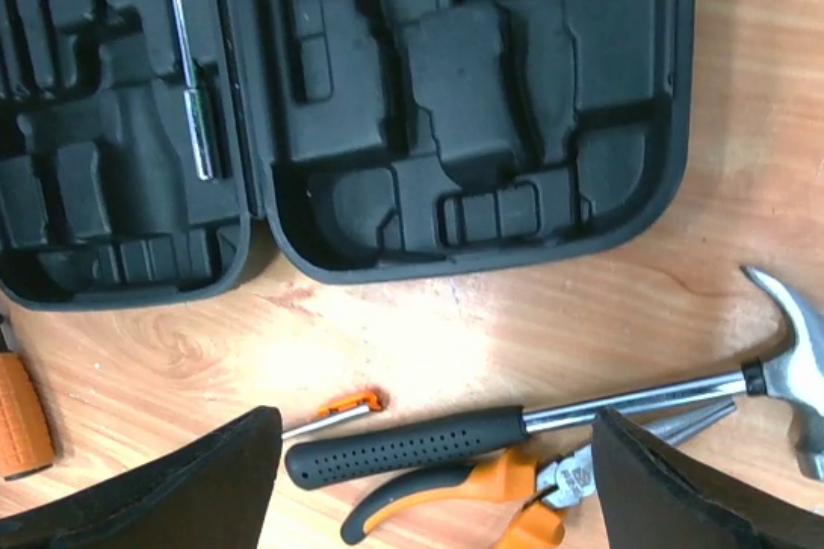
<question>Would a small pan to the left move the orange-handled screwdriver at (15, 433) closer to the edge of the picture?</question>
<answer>No</answer>
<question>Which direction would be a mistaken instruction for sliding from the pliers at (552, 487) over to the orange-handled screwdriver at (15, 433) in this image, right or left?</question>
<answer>Right</answer>
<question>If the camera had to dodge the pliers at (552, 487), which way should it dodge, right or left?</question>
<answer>Left</answer>
